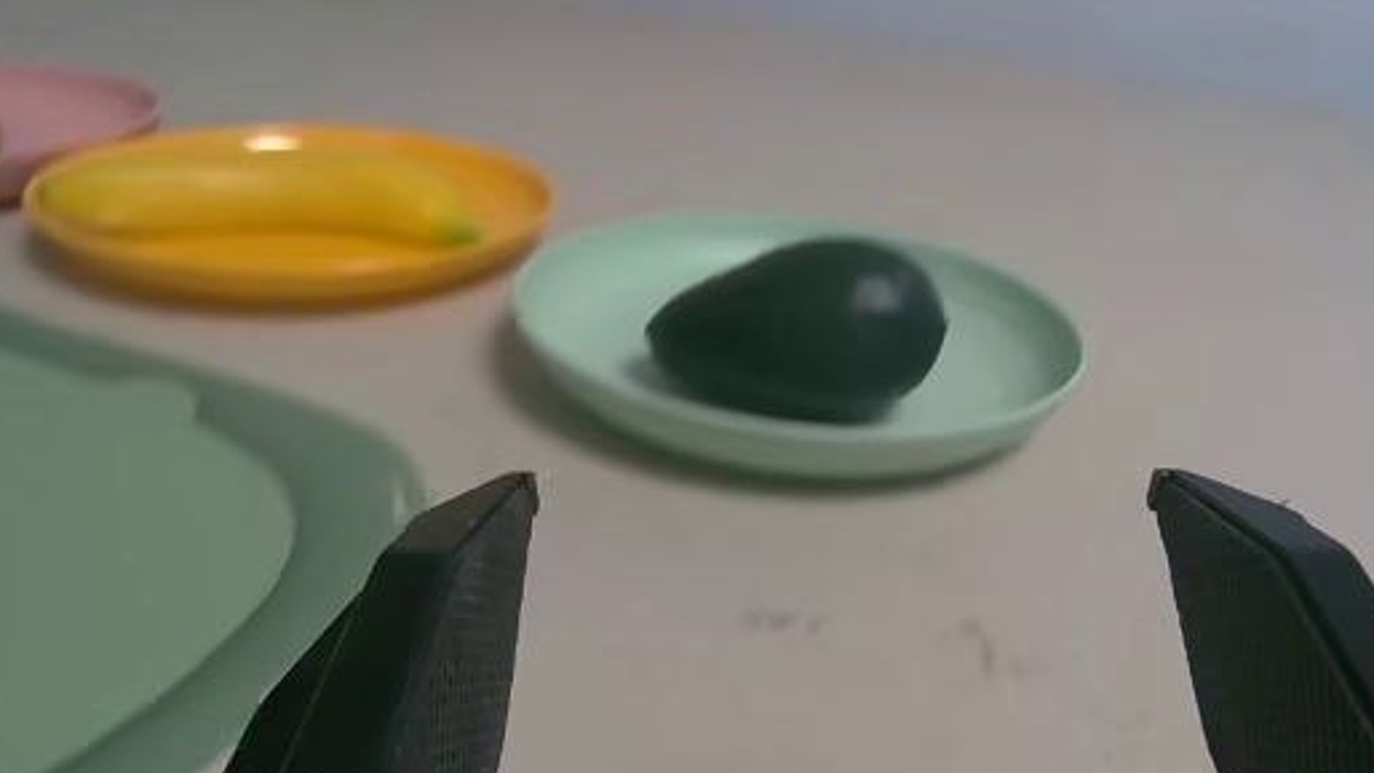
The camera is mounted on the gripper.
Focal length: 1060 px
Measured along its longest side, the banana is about 14.4cm.
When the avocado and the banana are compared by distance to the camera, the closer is the avocado.
